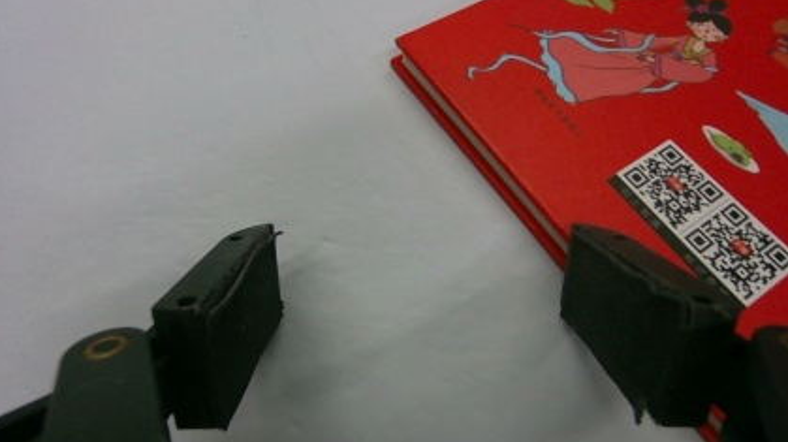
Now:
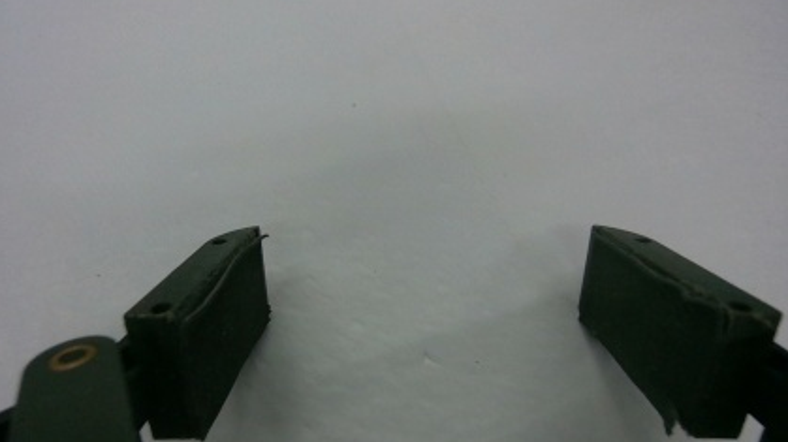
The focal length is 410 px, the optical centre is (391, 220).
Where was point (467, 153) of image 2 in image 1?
[353, 68]
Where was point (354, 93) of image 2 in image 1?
[243, 25]
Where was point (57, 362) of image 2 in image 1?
on the gripper
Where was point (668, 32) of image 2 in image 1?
out of view
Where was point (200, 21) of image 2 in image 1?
out of view
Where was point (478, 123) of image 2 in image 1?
[362, 40]
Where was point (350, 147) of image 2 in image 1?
[243, 75]
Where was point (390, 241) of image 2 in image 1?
[287, 152]
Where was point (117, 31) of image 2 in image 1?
out of view
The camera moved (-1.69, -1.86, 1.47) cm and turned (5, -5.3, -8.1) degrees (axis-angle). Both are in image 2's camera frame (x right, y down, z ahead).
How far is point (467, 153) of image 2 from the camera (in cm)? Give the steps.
Match in image 1: (353, 68)
Lens distortion: small
With the camera's turn undone = (353, 68) rotated by (-5, 5.3, 8.1) degrees = (410, 107)
Parallax in x = 410 - 467 = -57 px
Pixels from centre = 410 - 391 = 19 px
Depth = (focal length * move right - pixels from centre * move ahead) / parallax = (410 * (-1.69) - 19 * 1.47) / (-57) = (-692.9 - 27.93) / (-57) = -720.83 / (-57) = 12.6 cm
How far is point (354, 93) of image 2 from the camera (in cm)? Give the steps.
Match in image 1: (243, 25)
Lens distortion: small
With the camera's turn undone = (243, 25) rotated by (-5, 5.3, 8.1) degrees = (314, 56)
Parallax in x = 314 - 354 = -40 px
Pixels from centre = 314 - 391 = -77 px
Depth = (focal length * move right - pixels from centre * move ahead) / parallax = (410 * (-1.69) - (-77) * 1.47) / (-40) = (-692.9 - (-113.19)) / (-40) = -579.71 / (-40) = 14.5 cm
